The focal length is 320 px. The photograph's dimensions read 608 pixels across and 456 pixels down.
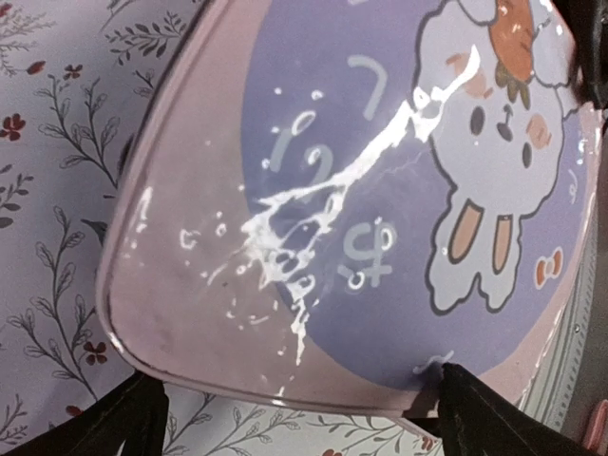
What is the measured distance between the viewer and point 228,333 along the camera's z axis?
0.07m

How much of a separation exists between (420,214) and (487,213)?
30mm

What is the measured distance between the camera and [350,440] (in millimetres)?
153

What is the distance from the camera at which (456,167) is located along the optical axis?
84 millimetres

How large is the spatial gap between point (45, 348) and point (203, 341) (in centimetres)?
10.6

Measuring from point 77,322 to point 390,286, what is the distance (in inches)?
5.22

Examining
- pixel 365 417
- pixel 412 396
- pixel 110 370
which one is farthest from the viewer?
pixel 365 417

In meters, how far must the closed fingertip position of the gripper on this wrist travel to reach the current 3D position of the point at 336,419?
0.08

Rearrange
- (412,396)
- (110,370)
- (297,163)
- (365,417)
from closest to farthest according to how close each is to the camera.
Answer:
(297,163) < (412,396) < (110,370) < (365,417)

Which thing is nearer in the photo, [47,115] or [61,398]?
[61,398]

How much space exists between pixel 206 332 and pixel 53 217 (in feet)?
0.36

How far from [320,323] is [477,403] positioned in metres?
0.05

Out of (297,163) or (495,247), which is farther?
(495,247)

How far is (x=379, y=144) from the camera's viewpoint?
0.245 feet

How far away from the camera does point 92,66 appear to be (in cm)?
14.1

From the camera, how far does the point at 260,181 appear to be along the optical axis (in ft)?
0.23

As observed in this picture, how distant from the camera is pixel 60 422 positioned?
0.10 m

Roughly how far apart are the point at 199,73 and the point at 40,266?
0.12 m

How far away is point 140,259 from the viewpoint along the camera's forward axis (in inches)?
2.47

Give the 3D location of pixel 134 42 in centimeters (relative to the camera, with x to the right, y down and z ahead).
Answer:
(-9.8, -10.6, 15.2)

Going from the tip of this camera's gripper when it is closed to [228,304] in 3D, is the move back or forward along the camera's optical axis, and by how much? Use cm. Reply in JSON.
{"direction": "back", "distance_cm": 2.2}

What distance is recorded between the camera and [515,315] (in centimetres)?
10.5

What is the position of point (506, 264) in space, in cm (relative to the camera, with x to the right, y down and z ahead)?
(7.4, 1.5, 10.0)

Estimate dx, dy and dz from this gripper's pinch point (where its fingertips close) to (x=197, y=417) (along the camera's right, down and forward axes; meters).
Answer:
(-0.049, 0.039, 0.035)

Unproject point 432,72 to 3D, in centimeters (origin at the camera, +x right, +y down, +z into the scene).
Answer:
(3.6, -4.1, 7.7)

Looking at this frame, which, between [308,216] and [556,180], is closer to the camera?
[308,216]

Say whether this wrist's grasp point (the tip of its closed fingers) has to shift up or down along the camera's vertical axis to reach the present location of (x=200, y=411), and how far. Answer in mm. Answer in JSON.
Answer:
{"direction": "down", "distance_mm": 37}
